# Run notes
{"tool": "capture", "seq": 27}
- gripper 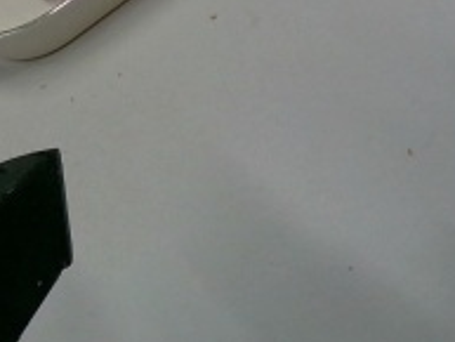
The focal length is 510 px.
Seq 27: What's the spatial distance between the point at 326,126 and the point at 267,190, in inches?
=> 1.0 inches
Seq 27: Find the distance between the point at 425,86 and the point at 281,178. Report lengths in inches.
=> 2.0 inches
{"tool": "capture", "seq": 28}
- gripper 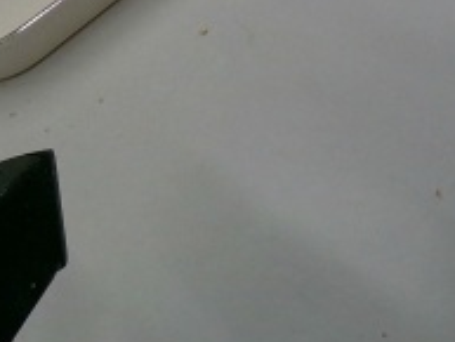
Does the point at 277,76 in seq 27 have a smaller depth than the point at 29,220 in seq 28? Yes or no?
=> No
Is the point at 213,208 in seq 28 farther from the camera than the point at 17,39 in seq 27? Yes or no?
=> No
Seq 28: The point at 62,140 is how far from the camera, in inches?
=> 6.1 inches
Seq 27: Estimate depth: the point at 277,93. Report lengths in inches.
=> 6.2 inches
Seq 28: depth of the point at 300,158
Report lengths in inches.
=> 5.3 inches
